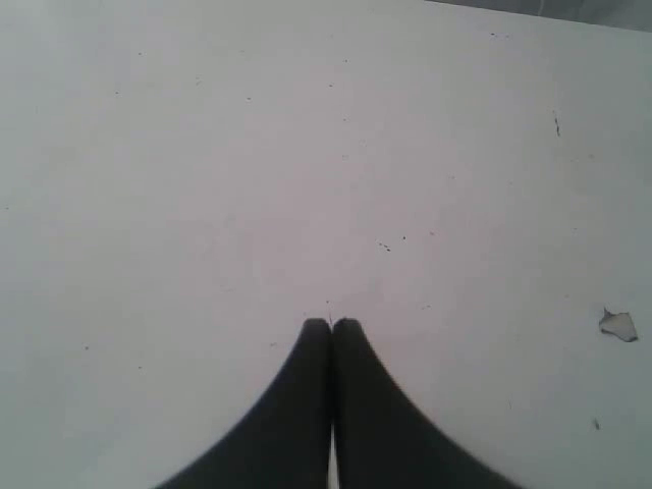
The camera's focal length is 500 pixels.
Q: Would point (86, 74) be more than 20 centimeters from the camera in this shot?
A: Yep.
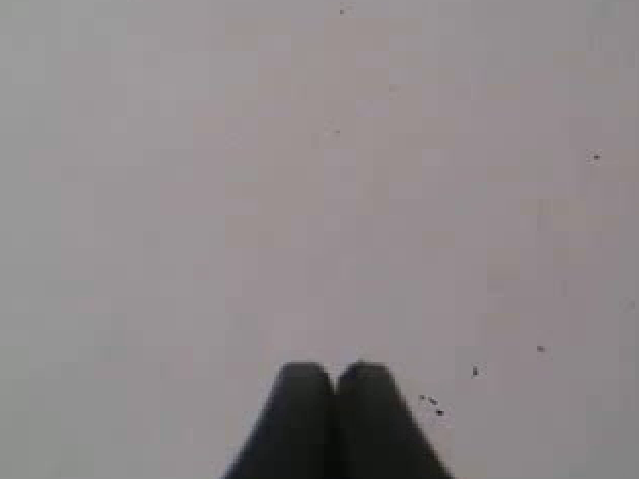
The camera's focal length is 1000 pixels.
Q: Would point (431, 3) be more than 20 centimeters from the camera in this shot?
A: Yep.
